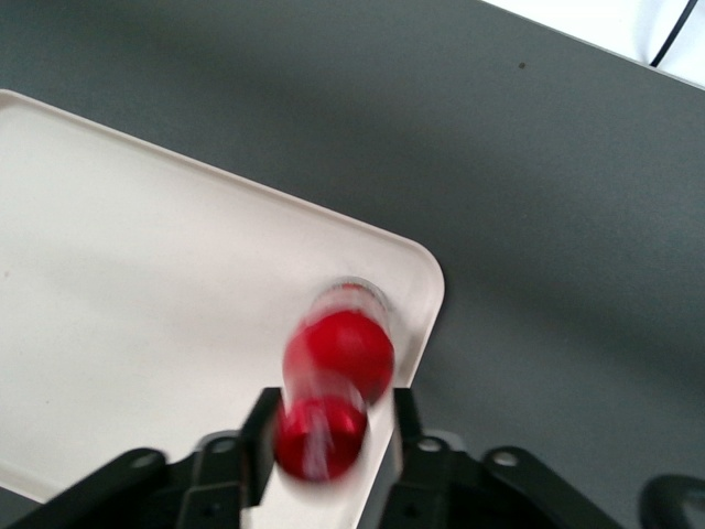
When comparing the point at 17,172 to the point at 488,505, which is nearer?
the point at 488,505

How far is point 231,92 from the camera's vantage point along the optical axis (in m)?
0.31

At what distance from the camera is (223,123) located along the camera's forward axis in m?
0.31

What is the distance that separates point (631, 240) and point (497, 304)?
0.11 meters

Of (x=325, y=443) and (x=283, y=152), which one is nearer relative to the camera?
(x=325, y=443)

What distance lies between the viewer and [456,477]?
0.10 metres

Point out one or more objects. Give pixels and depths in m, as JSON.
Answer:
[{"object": "coke bottle", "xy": [332, 391], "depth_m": 0.134}]

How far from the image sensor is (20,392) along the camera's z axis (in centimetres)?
30.6

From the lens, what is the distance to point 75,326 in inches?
12.09

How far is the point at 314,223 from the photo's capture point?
1.006 feet

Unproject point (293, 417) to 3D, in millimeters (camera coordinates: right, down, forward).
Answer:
(-19, 46, 128)

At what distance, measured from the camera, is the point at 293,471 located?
0.12 meters

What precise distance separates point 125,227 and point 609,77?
0.37 m

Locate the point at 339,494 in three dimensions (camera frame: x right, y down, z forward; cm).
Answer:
(-1.2, 16.1, 29.7)

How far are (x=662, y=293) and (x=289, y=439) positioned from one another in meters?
0.30

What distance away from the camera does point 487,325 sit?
0.30 metres

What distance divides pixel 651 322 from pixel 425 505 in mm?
298

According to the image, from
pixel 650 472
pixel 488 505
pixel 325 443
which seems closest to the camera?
pixel 488 505
